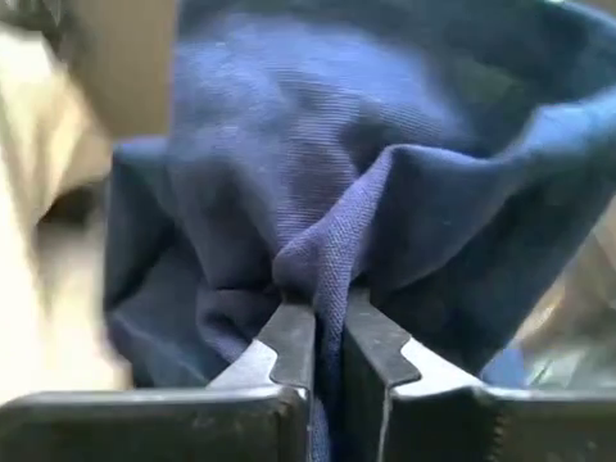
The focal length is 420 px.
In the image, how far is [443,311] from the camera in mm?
123

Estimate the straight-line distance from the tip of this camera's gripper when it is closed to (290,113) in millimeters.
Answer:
51

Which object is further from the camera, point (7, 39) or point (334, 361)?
point (7, 39)

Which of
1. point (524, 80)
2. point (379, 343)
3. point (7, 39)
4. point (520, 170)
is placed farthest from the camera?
point (7, 39)

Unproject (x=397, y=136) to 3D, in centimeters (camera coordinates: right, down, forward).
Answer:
(2.4, -2.5, 11.3)

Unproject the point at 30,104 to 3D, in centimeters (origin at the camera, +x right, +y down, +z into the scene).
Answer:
(-20.5, -9.3, 29.3)

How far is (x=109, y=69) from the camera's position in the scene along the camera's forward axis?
0.296 meters

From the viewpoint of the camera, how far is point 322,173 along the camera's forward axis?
0.346 ft

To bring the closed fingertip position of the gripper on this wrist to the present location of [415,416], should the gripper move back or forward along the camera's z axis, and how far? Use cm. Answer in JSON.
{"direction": "back", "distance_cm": 6.0}

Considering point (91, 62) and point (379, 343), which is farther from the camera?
point (91, 62)

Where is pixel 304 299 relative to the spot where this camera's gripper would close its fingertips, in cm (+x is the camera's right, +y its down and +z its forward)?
(-0.4, -0.4, -1.7)

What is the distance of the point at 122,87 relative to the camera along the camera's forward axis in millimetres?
299

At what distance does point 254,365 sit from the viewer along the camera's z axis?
0.064 meters

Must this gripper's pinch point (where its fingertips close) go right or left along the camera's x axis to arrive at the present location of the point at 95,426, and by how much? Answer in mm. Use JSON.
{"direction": "left", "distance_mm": 22}

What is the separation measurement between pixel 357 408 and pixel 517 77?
0.357 ft

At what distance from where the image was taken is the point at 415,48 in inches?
5.08

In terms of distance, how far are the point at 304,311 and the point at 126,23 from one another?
0.946 feet

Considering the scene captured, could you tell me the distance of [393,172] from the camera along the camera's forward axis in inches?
3.90

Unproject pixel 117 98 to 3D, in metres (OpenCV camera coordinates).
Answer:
(-0.142, -0.099, 0.302)

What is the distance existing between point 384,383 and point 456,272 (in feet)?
0.216

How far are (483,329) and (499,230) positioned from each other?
30 millimetres

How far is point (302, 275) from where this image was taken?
92mm

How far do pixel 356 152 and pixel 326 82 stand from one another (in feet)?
0.069

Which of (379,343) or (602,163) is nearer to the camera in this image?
(379,343)

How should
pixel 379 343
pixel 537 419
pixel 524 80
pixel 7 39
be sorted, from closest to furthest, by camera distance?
pixel 537 419, pixel 379 343, pixel 524 80, pixel 7 39

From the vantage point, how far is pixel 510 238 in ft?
0.384

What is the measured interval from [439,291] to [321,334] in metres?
0.050
